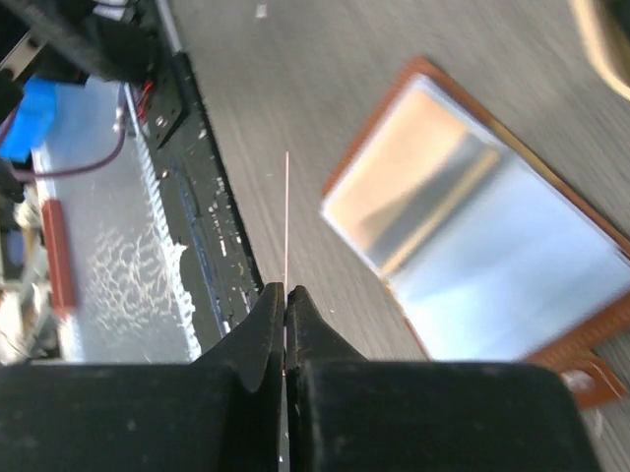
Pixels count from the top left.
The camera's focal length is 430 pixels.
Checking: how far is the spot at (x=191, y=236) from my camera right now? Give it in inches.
It's roughly 15.9 inches from the lens.
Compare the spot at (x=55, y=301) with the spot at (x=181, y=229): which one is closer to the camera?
That would be the spot at (x=181, y=229).
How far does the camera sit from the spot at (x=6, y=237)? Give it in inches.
131.9 inches or so.
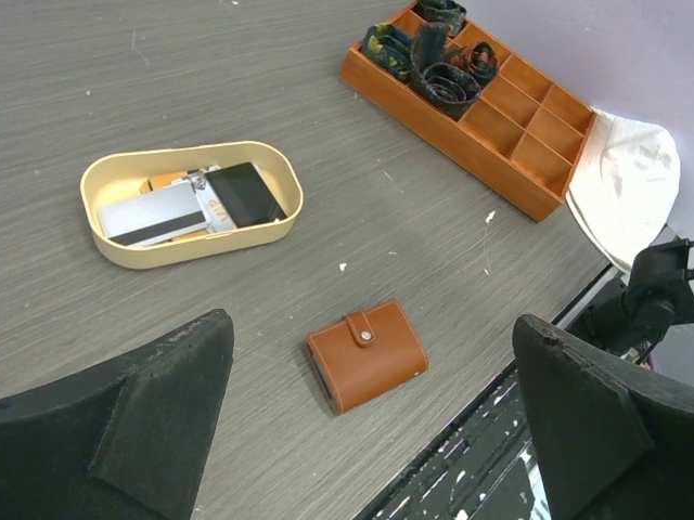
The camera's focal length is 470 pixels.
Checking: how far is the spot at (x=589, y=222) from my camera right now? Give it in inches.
It's roughly 25.9 inches from the lens.
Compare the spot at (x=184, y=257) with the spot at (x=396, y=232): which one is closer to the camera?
That would be the spot at (x=184, y=257).
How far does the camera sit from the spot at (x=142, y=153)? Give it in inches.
17.3 inches or so.
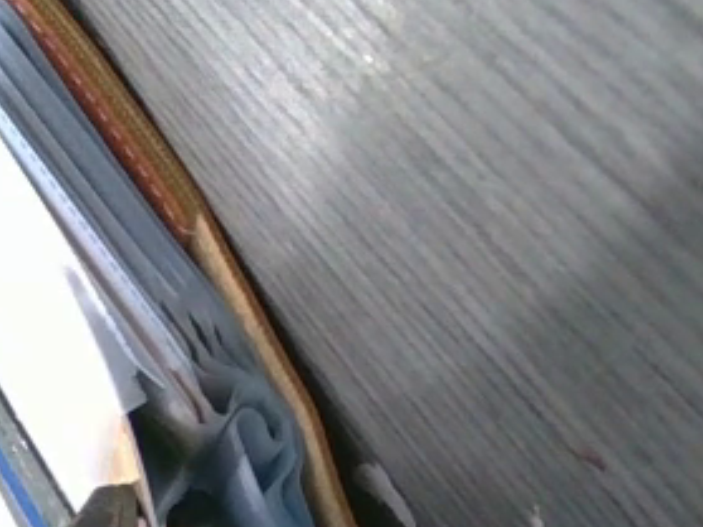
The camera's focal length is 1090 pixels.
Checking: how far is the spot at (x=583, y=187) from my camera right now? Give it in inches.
It's roughly 2.9 inches from the lens.
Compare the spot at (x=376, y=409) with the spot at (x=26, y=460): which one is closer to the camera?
That would be the spot at (x=376, y=409).
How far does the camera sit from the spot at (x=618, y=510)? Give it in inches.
3.3 inches or so.
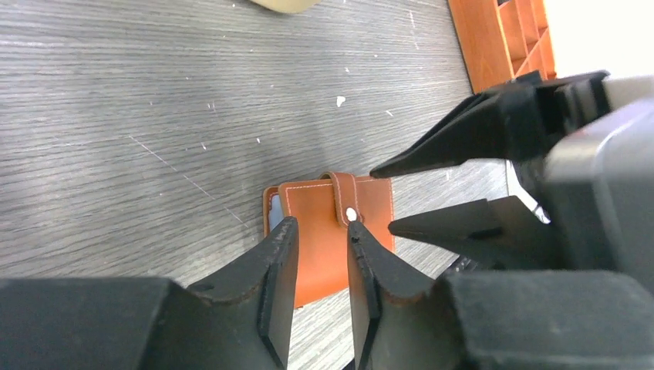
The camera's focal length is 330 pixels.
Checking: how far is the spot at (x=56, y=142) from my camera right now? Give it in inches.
It's roughly 5.1 inches from the lens.
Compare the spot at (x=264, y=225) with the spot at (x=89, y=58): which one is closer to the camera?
That would be the spot at (x=89, y=58).
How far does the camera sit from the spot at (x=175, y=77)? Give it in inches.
6.5 inches or so.
